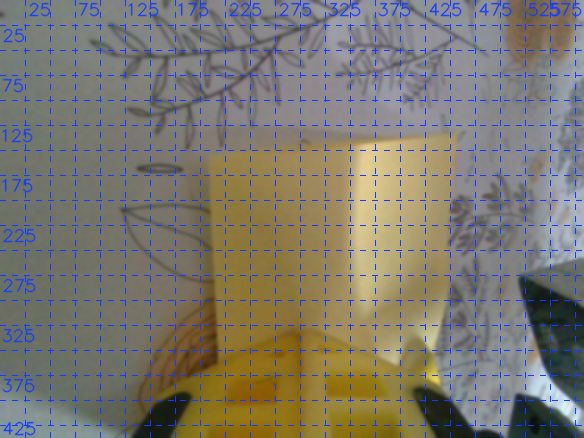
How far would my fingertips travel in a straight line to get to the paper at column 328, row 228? about 33 mm
